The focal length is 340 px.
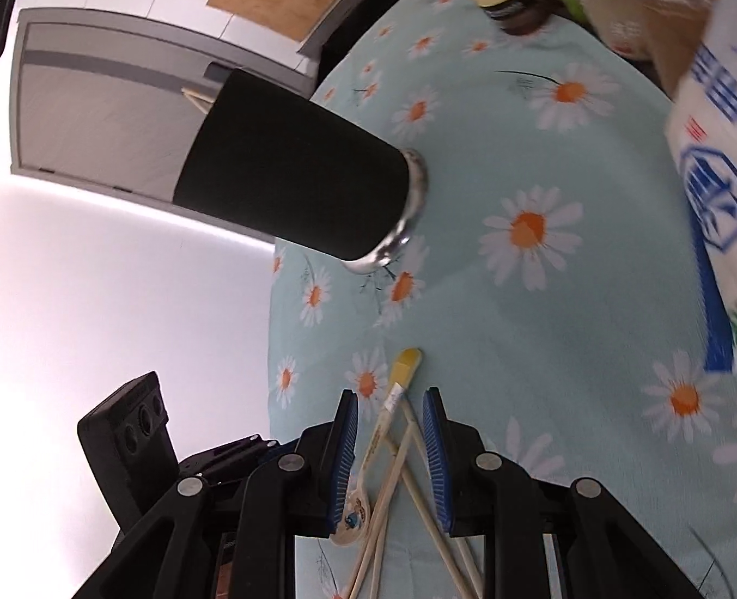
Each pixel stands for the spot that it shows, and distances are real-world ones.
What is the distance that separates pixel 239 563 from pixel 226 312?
1628 mm

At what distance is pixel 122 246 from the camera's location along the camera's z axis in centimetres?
127.0

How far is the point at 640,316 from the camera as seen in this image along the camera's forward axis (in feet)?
0.34

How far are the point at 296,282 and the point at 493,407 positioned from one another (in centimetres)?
29.2

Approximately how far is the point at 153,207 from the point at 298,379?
155.1 centimetres

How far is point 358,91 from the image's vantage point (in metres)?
0.41

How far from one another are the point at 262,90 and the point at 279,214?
0.09 meters

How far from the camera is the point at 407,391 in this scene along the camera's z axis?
207 millimetres

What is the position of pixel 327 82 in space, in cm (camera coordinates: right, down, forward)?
(-8.6, -43.1, 56.0)

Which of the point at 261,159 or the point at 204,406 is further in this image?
the point at 204,406

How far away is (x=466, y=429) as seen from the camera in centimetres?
9.4

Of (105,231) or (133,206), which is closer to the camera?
(105,231)

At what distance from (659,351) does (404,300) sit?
0.537 feet

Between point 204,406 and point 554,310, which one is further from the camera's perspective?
point 204,406

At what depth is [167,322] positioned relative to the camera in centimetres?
132.0

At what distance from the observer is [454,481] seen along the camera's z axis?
7.2cm

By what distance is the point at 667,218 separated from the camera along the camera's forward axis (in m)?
0.10

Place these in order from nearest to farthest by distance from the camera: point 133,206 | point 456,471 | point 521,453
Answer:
point 456,471 → point 521,453 → point 133,206

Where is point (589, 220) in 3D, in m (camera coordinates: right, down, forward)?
(0.106, -0.040, 0.133)

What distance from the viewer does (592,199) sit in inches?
5.21

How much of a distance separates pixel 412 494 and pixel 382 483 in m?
0.03

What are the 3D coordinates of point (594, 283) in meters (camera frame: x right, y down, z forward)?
(0.101, -0.009, 0.126)

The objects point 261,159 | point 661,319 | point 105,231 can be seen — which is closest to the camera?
point 661,319
